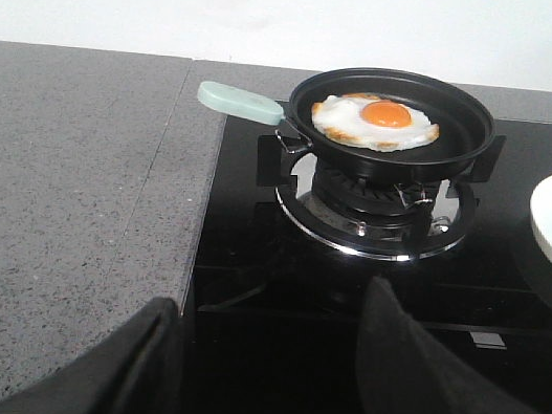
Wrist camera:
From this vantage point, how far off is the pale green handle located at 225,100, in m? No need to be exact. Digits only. 0.35
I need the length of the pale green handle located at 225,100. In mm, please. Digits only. 62
